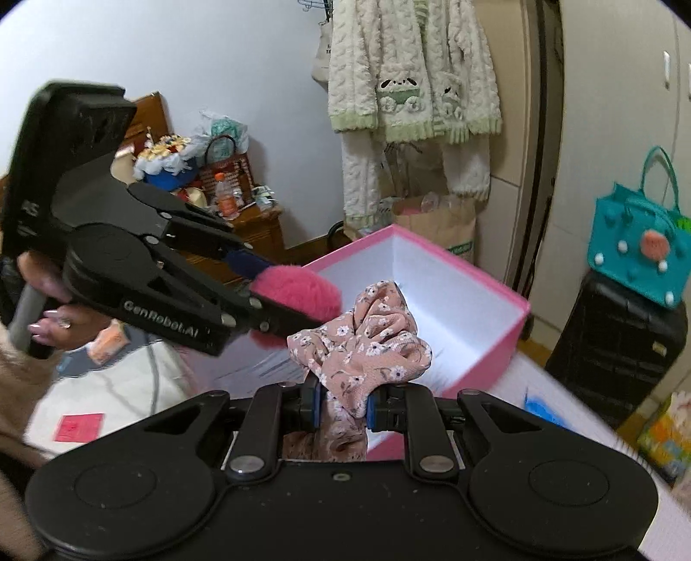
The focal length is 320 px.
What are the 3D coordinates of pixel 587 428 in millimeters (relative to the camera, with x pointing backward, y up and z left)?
(-262, -147, -281)

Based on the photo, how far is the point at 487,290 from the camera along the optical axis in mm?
312

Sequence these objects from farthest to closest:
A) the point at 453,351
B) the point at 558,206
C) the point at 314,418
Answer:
1. the point at 558,206
2. the point at 453,351
3. the point at 314,418

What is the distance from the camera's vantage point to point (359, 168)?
0.941 m

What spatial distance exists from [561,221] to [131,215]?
1085 mm

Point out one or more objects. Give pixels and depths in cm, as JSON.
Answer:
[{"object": "striped table", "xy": [557, 401], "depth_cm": 29.8}, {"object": "bunched floral cloth", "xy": [367, 341], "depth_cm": 12.0}]

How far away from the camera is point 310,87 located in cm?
123.7

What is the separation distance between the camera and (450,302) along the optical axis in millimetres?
371

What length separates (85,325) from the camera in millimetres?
150

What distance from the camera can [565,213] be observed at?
2.631ft

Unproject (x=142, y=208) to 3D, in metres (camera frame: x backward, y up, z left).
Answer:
(-0.161, 0.055, 0.119)

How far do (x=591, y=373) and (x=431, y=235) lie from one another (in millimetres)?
721

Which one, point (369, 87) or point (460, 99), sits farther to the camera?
point (460, 99)

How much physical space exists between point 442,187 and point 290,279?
1.245 metres

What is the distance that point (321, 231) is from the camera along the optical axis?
170.7 cm

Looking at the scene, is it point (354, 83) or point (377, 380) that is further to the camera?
point (354, 83)

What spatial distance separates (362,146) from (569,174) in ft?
2.119

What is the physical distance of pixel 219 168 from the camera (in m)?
1.160
